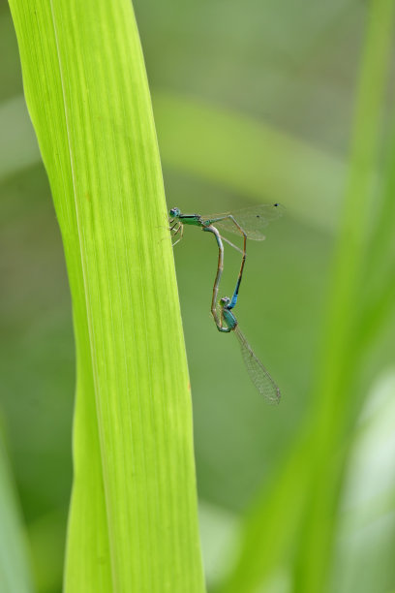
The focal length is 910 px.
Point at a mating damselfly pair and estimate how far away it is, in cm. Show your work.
Pixel: (227, 304)
Endpoints: (223, 215), (269, 401)
Span in pixels = sqrt((269 - 223)**2 + (401 - 215)**2) = 192 px
Physical span ~ 3.4 cm
Depth = focal length * physical span / span in pixels = 910 * 3.4 / 192 = 16.1 cm
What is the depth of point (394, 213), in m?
0.113
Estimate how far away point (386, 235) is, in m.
0.114
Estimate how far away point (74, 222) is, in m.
0.098
